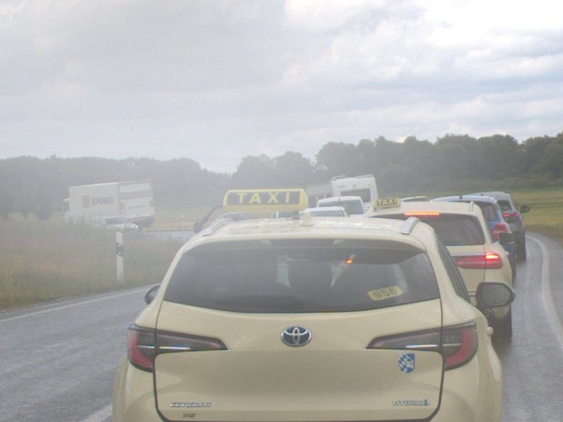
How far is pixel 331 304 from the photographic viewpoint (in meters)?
9.52

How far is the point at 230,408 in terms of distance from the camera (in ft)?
28.8

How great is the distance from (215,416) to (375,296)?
2143 mm

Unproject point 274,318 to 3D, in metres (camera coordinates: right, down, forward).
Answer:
(-0.03, 0.44, 8.80)

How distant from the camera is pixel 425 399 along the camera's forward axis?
8.74 m

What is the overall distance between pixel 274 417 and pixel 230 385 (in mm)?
226

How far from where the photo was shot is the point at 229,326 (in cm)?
887

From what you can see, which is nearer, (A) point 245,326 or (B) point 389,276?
(A) point 245,326

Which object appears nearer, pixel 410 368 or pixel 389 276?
pixel 410 368

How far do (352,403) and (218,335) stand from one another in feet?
2.06

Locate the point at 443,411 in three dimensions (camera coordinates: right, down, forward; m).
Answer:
(0.67, 0.83, 8.73)

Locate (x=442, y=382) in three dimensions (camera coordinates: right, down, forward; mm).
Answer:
(665, 704, 8721)

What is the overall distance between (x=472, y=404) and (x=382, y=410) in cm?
37

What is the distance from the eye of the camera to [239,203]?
1014cm

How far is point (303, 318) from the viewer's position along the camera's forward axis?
877 centimetres

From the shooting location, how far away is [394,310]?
8815mm

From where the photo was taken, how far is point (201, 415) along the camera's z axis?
8791 mm

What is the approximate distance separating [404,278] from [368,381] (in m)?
0.78

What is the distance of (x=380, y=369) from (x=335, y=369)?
7.3 inches

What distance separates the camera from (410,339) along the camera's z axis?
8774mm
